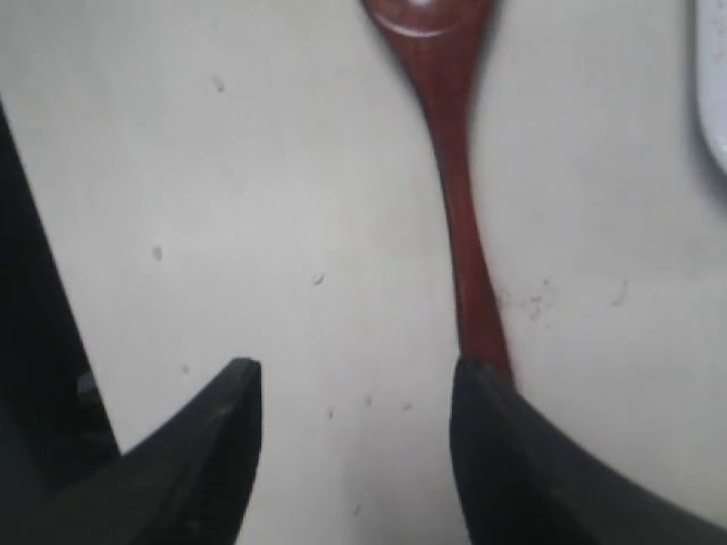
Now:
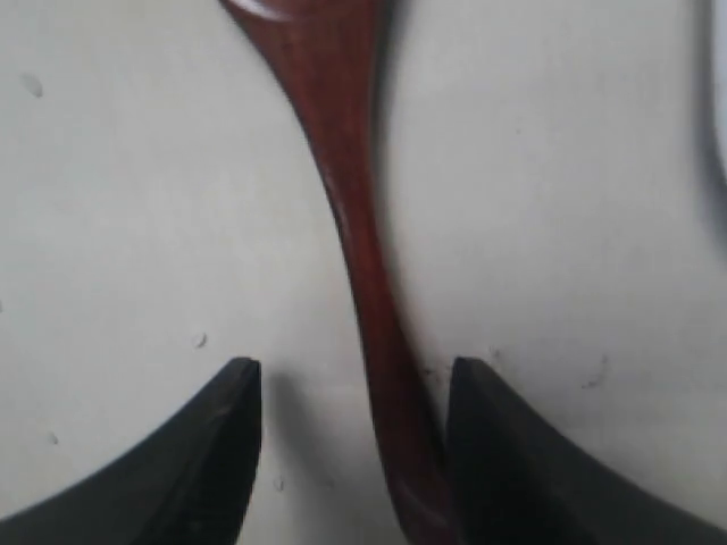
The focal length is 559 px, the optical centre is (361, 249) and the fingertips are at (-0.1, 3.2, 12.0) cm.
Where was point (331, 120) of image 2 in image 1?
[443, 102]
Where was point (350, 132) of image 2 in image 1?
[457, 109]
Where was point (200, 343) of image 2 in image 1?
[318, 280]
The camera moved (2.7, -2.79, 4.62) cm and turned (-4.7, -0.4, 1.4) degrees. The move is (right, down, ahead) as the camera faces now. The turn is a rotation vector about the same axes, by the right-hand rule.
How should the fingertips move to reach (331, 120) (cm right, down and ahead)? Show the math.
In image 1: (443, 102)
Lens distortion: small
Corrected for the turn = (443, 102) rotated by (4.7, 0.4, -1.4) degrees = (445, 50)
Parallax in x = 445 - 331 = 114 px
Pixels from centre = 445 - 361 = 84 px
Depth = (focal length · move right - pixels from centre · move ahead) / parallax = (559 · 2.7 - 84 · 4.62) / 114 = (1509.3 - 388.08) / 114 = 1121.22 / 114 = 9.8 cm
Right of the camera = (x - centre x) · depth / focal length = (331 - 361) · 9.8 / 559 = -0.5 cm
Down from the camera = (y - centre y) · depth / focal length = (120 - 249) · 9.8 / 559 = -2.3 cm
Offset = (right, down, depth) - fingertips = (-0.5, -2.3, 9.8) - (-0.1, 3.2, 12.0) = (-0.4, -5.5, -2.2) cm
Between the fingers? no
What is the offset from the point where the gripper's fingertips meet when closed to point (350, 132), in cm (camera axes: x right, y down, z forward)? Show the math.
In image 1: (457, 109)
Lens distortion: small
Corrected for the turn = (457, 109) rotated by (4.7, 0.4, -1.4) degrees = (459, 56)
Parallax in x = 459 - 350 = 109 px
Pixels from centre = 459 - 361 = 98 px
Depth = (focal length · move right - pixels from centre · move ahead) / parallax = (559 · 2.7 - 98 · 4.62) / 109 = (1509.3 - 452.76) / 109 = 1056.54 / 109 = 9.7 cm
Right of the camera = (x - centre x) · depth / focal length = (350 - 361) · 9.7 / 559 = -0.2 cm
Down from the camera = (y - centre y) · depth / focal length = (132 - 249) · 9.7 / 559 = -2.0 cm
Offset = (right, down, depth) - fingertips = (-0.2, -2.0, 9.7) - (-0.1, 3.2, 12.0) = (-0.1, -5.2, -2.3) cm
Between the fingers? no
